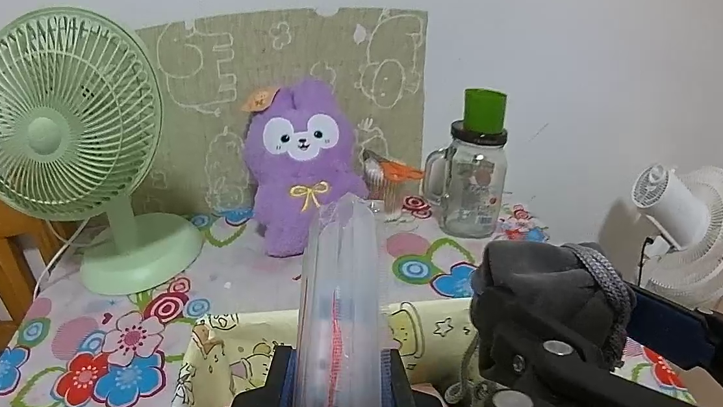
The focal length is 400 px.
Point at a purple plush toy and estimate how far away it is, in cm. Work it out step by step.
Pixel: (301, 142)
Endpoints: (254, 177), (353, 155)
Span in pixels = √((353 − 254)² + (177 − 155)²) = 101 px
Real span ≈ 12.2 cm
Distance from the camera = focal length × real span ÷ span in pixels = 400 × 12.2 ÷ 101 = 48.3 cm
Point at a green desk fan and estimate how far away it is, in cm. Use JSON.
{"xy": [62, 101], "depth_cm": 26.4}
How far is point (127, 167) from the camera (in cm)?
33.9
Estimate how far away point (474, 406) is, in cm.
24.6
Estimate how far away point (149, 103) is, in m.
0.312
